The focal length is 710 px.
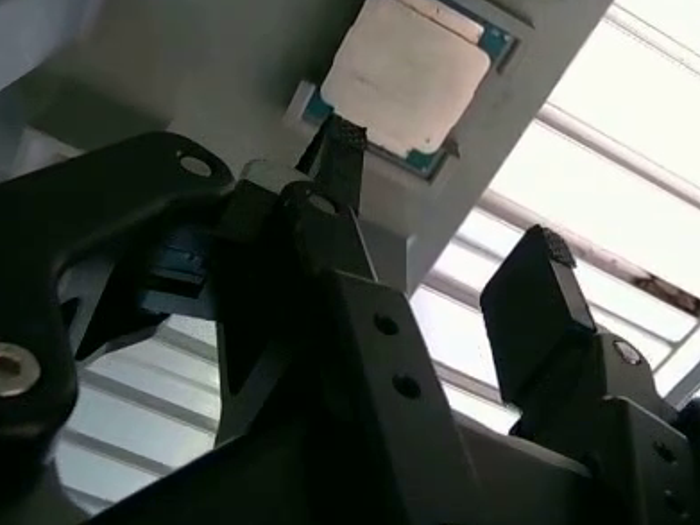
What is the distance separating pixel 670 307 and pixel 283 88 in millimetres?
176

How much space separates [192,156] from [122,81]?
14.1cm

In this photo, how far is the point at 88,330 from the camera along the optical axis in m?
0.103

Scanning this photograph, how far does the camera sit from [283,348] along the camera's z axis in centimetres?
9.7

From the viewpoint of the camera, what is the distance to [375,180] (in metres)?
0.251

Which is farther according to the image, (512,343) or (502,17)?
(502,17)

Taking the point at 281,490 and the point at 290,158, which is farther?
the point at 290,158

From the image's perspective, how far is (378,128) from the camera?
0.744 feet

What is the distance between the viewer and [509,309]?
0.148 metres

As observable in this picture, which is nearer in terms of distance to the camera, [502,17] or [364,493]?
[364,493]

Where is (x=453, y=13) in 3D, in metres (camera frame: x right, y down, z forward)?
(0.031, -0.074, 0.207)

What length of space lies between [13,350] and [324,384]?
1.30 inches

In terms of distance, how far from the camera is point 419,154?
23.3 centimetres

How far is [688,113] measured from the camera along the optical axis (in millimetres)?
238

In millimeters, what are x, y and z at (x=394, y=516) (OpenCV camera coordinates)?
(4, 23, 65)

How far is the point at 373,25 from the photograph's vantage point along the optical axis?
20.9 cm

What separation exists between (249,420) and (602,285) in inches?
8.33
